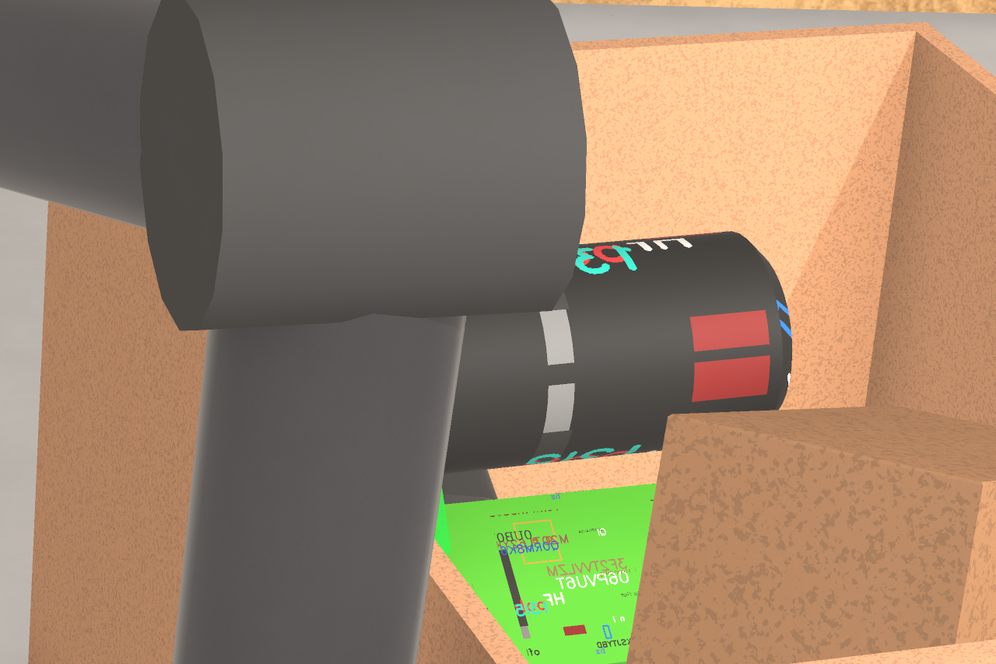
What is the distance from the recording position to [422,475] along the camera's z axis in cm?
88.7

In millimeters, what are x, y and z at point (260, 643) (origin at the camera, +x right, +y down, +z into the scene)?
(-52, 68, 898)

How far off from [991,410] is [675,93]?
14.5 cm

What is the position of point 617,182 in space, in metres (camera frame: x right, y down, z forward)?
(0.039, -0.049, 1.347)

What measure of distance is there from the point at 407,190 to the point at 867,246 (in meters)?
0.581

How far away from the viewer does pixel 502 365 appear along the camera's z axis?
1195 mm

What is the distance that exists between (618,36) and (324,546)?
1111 mm

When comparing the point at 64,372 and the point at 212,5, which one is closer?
the point at 212,5

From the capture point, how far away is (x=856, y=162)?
1.378 metres

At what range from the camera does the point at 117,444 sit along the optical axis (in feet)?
4.041

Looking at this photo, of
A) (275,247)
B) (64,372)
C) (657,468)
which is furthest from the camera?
(657,468)

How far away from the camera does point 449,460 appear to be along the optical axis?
1.205 metres

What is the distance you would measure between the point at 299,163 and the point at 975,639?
33.7 cm

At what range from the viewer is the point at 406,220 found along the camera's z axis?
0.832 m

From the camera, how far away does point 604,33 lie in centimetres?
197.5

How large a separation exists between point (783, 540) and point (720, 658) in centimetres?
3.7

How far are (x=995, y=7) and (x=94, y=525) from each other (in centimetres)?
89.6

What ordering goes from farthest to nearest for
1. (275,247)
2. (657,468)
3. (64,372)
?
(657,468) > (64,372) > (275,247)

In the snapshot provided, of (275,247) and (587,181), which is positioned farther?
(587,181)

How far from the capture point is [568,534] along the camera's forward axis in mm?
1259

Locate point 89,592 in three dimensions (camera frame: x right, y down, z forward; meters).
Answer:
(-0.126, 0.080, 1.274)

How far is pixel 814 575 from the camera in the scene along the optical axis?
1.099 m
